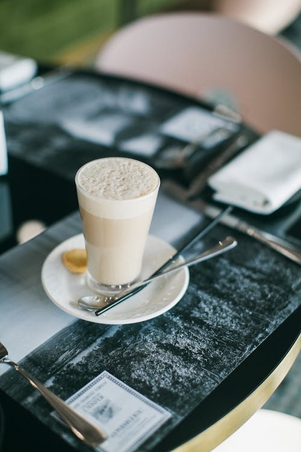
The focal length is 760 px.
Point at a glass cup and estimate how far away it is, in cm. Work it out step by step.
Location: (115, 229)
Edge pixels: (110, 293), (120, 157)
Size in pixels = √((120 - 110)² + (293 - 157)²) = 136 px
Physical size ≈ 13.1 cm
Depth = focal length · physical size / size in pixels = 760 · 13.1 / 136 = 73.2 cm
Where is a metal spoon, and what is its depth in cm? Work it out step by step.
Location: (118, 298)
Edge pixels: (82, 308), (236, 241)
Size in pixels = √((236 - 82)² + (308 - 241)²) = 168 px
Physical size ≈ 16.1 cm
Depth = focal length · physical size / size in pixels = 760 · 16.1 / 168 = 72.8 cm
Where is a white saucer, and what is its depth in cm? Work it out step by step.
Location: (128, 308)
Edge pixels: (43, 283), (186, 288)
Size in pixels = √((186 - 43)² + (288 - 283)²) = 143 px
Physical size ≈ 13.9 cm
Depth = focal length · physical size / size in pixels = 760 · 13.9 / 143 = 73.9 cm
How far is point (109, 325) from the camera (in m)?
0.714
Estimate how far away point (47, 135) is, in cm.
100.9
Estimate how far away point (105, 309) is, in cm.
70.3
